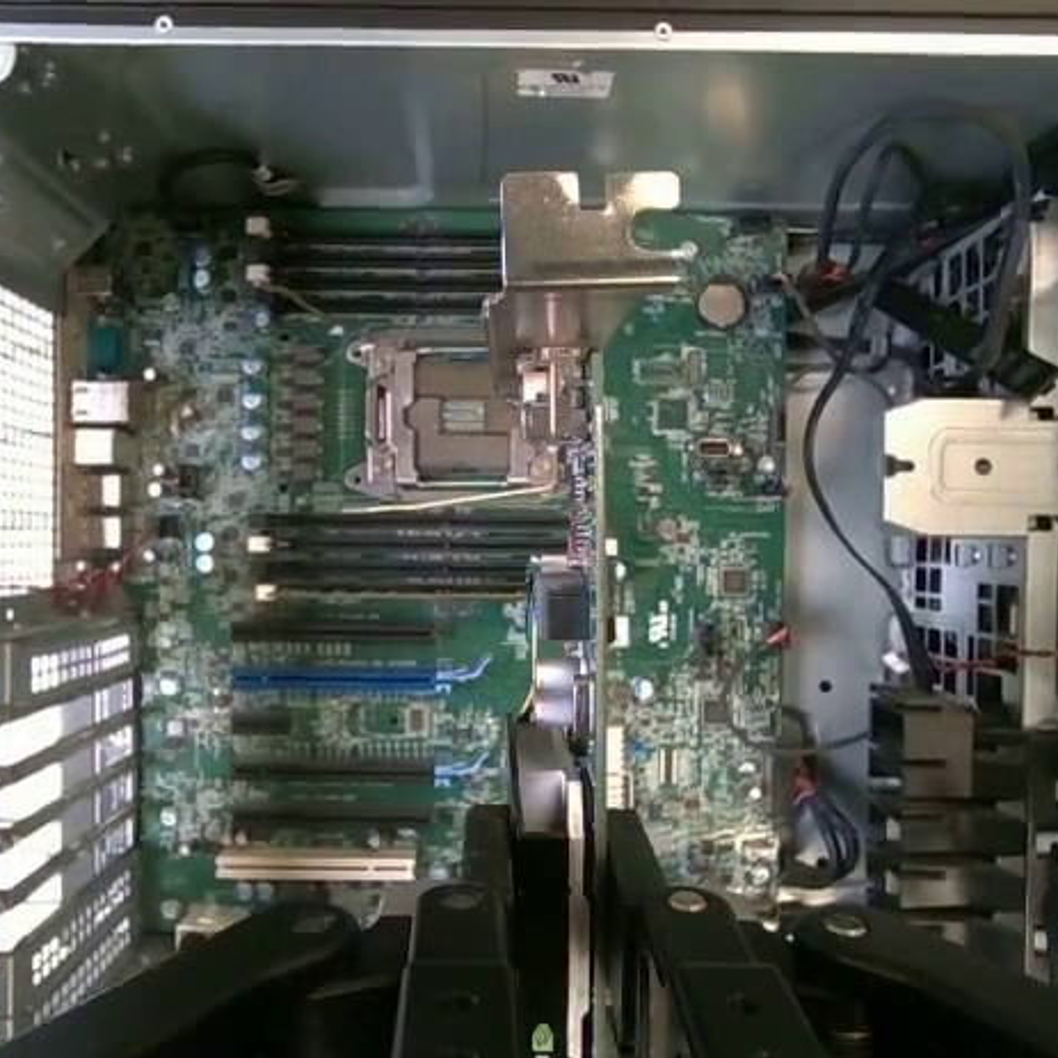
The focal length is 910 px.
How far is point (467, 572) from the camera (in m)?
0.396
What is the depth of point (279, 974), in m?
0.097
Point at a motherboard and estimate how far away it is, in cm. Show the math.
Pixel: (380, 576)
Edge pixels: (119, 570), (780, 570)
Apparent span = 780 - 119 = 661 px
True span ≈ 29.0 cm
Depth = focal length * true span / apparent span = 910 * 29.0 / 661 = 39.9 cm
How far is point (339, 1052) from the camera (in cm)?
10.1
